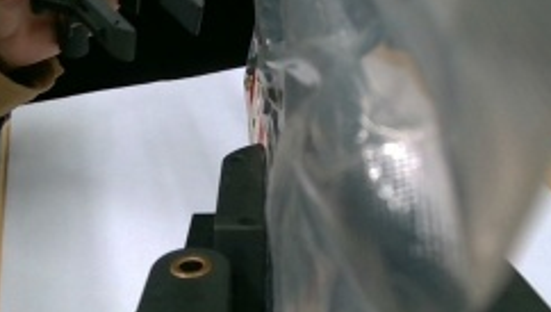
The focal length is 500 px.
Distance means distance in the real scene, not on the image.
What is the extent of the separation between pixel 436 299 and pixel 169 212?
403 mm

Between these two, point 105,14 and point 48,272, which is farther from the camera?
point 48,272

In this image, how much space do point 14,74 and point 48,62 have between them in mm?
30

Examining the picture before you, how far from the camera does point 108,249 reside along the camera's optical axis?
1.393 feet

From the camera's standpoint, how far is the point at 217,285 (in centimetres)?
6.9

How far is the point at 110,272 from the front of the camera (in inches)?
16.04

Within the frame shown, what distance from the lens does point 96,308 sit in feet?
1.254

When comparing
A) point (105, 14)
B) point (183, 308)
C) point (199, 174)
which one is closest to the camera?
point (183, 308)

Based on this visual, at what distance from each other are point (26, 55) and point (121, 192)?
15.2cm

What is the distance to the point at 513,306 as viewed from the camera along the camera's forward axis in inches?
2.66

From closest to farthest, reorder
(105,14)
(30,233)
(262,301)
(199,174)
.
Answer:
(262,301)
(105,14)
(30,233)
(199,174)

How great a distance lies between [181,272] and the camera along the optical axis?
7.3cm

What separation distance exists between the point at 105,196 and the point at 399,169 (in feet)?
1.433

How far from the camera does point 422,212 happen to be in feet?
0.247

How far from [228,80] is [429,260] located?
56.8 cm

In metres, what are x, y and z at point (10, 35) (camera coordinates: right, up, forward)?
(-0.206, 0.094, 0.376)

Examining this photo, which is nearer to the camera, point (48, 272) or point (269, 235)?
point (269, 235)

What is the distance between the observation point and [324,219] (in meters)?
0.081

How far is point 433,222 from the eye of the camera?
7.5cm

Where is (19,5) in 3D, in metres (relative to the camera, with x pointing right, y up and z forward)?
(-0.188, 0.110, 0.354)

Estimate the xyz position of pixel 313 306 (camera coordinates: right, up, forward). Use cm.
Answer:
(0.6, -2.5, 8.2)

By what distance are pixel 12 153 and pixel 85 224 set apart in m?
0.145

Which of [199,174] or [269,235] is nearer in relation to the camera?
[269,235]
